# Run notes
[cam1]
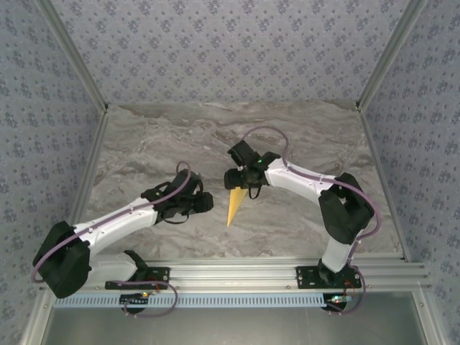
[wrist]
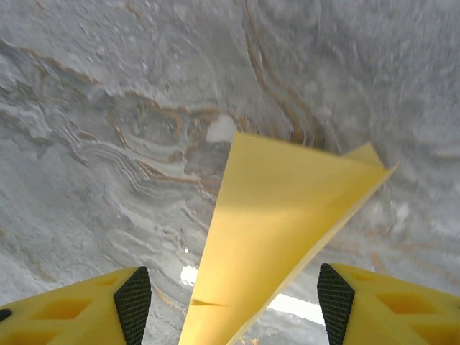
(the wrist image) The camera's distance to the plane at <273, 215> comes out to 6.1 inches.
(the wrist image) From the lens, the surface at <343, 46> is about 5.7 inches away.
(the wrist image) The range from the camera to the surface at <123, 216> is 7.2 inches.
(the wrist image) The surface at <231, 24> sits 6.2 inches from the camera.
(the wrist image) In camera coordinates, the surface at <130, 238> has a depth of 7.2 inches.
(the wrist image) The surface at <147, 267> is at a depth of 7.2 inches.
